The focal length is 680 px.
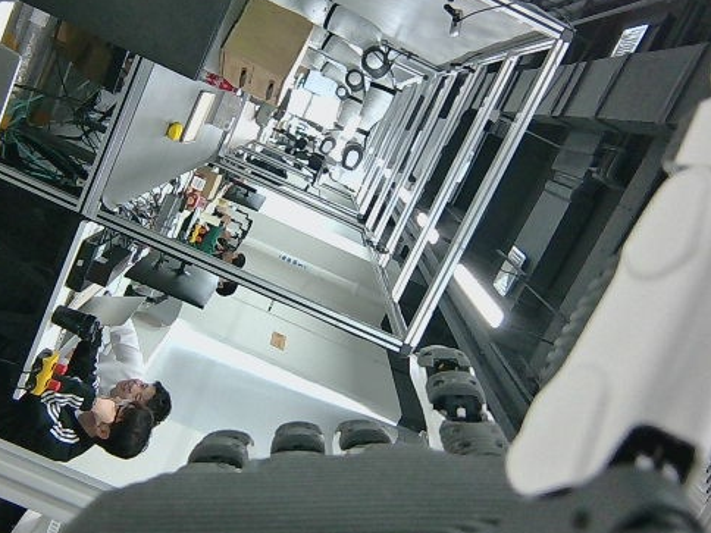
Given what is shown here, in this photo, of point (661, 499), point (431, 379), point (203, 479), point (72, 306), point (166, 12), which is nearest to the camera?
point (661, 499)

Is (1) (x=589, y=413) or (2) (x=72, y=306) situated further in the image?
(2) (x=72, y=306)

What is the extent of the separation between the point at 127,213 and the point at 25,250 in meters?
0.44

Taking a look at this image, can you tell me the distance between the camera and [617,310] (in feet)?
0.32

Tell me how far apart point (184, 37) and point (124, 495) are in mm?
655

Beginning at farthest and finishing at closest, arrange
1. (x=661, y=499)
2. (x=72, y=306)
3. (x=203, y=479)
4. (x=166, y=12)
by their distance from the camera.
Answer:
(x=72, y=306)
(x=166, y=12)
(x=203, y=479)
(x=661, y=499)

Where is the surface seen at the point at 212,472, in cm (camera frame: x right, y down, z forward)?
(-2.2, 3.2, 10.6)

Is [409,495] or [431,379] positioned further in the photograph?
[431,379]

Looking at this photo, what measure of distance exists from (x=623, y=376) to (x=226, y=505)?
0.06 metres

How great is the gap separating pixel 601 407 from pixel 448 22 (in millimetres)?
2867

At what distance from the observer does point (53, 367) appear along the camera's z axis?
2.34 metres

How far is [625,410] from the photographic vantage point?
9.1 cm

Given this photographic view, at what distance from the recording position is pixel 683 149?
0.335 ft

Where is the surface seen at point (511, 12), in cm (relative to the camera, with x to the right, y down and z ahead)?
(50.3, -82.0, 220.2)

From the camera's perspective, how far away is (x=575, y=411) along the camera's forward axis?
3.74 inches

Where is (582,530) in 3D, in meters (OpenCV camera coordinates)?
(0.026, 0.031, 0.082)

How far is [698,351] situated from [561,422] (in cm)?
2.0

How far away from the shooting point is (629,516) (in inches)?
3.20

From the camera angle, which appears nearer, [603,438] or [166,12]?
[603,438]

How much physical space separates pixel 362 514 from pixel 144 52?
2.229 feet

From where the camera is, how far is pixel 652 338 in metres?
0.09

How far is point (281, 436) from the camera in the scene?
15.3 centimetres

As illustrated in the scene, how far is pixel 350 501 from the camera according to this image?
0.10 metres
